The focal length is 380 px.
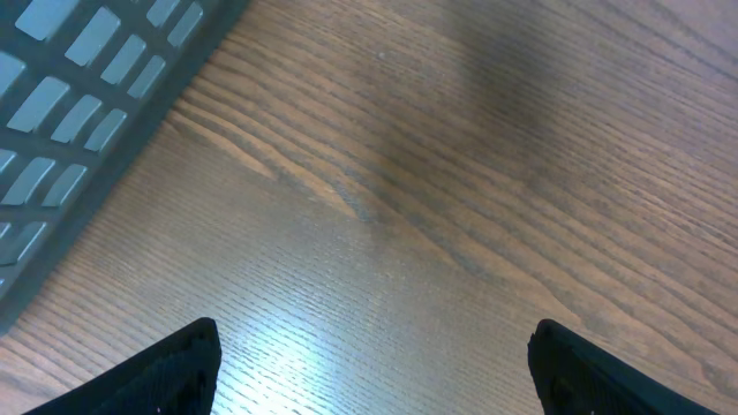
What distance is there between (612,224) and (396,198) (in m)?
0.145

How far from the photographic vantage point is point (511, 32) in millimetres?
261

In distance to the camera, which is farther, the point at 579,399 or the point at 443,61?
the point at 443,61

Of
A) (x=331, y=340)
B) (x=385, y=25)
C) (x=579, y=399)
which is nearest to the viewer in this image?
(x=579, y=399)

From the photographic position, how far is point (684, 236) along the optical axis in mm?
246

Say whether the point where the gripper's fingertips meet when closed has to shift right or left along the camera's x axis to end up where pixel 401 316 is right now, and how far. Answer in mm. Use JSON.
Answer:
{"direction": "right", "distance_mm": 20}

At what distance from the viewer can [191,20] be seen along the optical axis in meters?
0.209

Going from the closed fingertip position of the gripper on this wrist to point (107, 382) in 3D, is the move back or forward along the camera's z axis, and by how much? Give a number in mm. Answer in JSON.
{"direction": "back", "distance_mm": 32}

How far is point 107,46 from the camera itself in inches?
6.57

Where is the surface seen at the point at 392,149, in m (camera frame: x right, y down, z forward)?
(0.014, -0.040, 0.253)

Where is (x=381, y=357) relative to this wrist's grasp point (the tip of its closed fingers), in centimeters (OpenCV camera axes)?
(0.7, 6.2, 14.4)

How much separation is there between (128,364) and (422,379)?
20.2 centimetres

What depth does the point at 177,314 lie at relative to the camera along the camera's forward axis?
0.798 feet

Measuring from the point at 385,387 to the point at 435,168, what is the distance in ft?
0.477

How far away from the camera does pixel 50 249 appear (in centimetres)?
22.4

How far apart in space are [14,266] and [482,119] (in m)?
0.289

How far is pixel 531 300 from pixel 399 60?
18.4cm

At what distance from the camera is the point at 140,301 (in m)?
0.244

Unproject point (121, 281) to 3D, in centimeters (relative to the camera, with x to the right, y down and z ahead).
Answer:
(-16.6, 4.9, 24.6)

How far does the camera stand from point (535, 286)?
24.3cm

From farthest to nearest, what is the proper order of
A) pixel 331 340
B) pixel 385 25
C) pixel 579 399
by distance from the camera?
pixel 385 25 → pixel 331 340 → pixel 579 399

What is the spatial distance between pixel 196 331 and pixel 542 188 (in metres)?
0.229

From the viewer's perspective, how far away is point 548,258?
24.5 centimetres

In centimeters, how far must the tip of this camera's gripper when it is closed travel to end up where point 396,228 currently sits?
15.5

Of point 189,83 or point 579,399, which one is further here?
point 189,83

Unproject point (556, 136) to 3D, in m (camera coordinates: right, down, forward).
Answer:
(0.125, -0.049, 0.253)

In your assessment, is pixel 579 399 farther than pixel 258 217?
No
